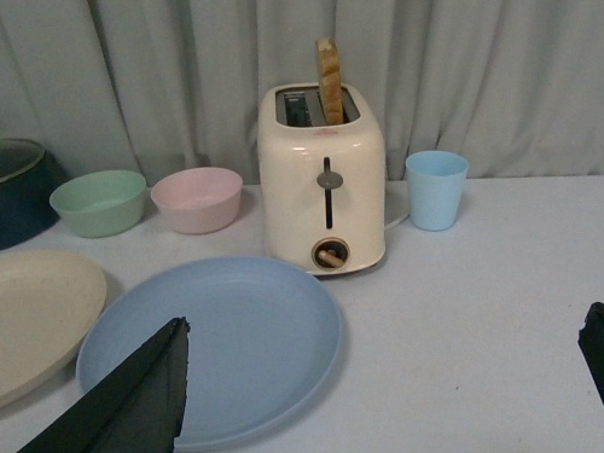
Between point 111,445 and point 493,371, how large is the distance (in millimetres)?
407

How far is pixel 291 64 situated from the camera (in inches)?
24.15

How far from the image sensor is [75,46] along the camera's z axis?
592 mm

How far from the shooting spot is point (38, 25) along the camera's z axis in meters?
0.572

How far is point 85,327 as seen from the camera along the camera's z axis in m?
0.469

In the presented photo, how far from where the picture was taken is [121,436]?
75 mm

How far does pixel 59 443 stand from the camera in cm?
6.9

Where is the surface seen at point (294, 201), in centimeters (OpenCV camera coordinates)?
(-0.7, -2.5, 47.6)

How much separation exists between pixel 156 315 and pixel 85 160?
1.074ft

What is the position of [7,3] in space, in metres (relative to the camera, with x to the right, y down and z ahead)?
(-0.335, -0.255, 0.554)

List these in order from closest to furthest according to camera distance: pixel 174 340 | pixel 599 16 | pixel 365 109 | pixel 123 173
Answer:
pixel 174 340 → pixel 365 109 → pixel 599 16 → pixel 123 173

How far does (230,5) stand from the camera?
22.05 inches

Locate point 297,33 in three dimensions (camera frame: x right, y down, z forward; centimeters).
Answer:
(-0.5, -24.0, 59.1)

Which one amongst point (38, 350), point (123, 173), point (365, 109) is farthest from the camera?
point (123, 173)

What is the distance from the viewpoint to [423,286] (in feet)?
1.694

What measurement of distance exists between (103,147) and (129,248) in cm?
17.0

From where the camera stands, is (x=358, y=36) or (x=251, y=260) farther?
(x=358, y=36)

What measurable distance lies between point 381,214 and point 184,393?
1.399 ft

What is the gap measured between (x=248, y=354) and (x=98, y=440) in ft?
1.243

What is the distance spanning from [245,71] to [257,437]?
435 mm

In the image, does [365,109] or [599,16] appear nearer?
[365,109]

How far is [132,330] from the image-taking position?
18.13 inches

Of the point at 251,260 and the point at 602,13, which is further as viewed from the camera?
the point at 602,13
